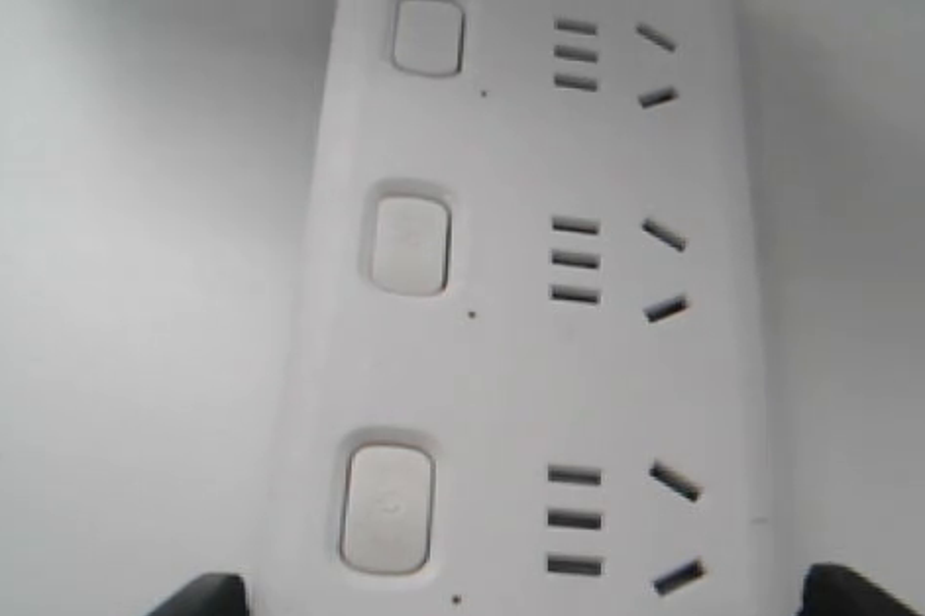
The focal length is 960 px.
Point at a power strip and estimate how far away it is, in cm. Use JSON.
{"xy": [513, 571], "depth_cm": 11.4}
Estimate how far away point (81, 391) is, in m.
0.159
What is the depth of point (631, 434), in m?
0.124
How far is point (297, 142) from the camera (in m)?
0.187
